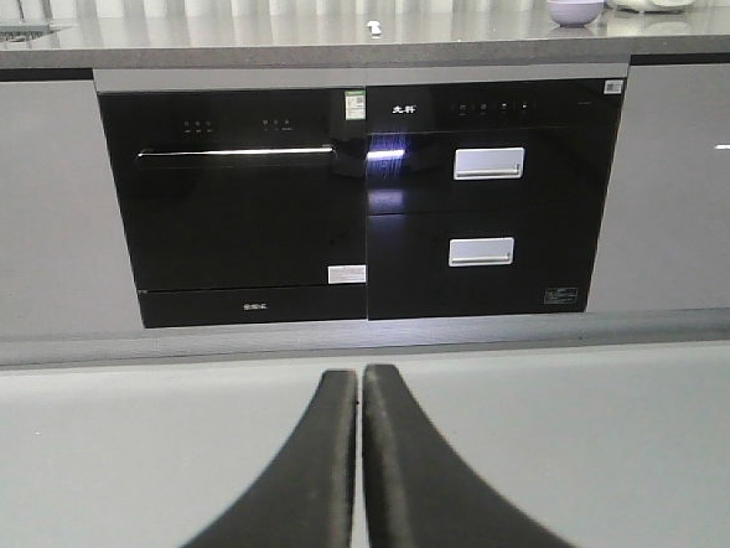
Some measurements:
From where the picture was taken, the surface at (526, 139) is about 143 centimetres away.
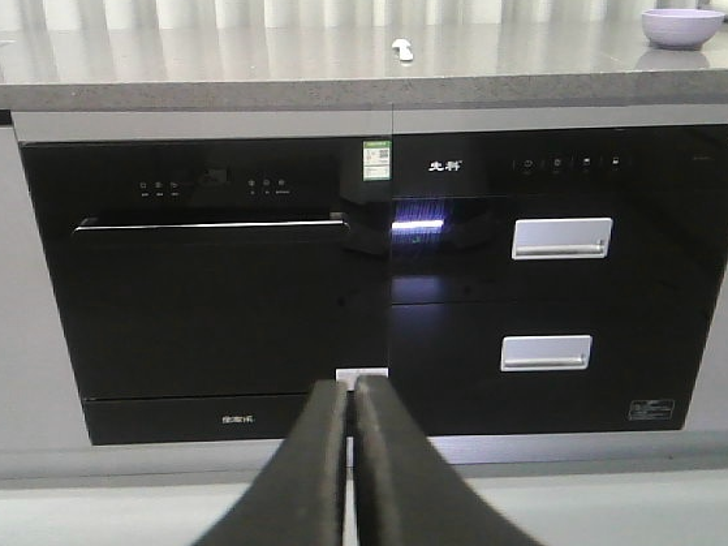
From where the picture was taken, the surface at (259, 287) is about 110 centimetres away.
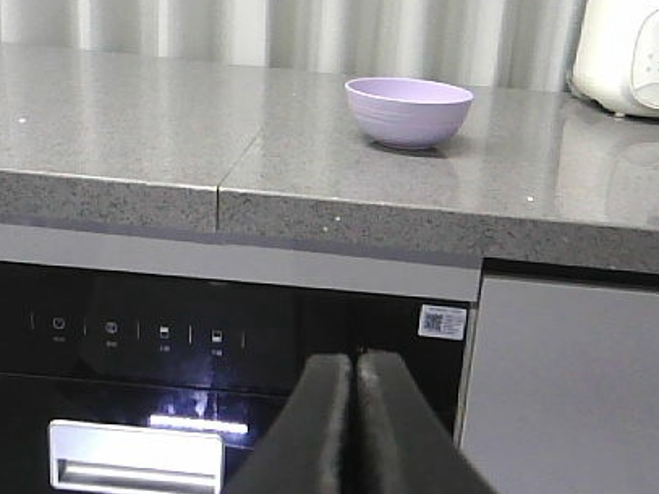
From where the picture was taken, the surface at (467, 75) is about 127 centimetres away.
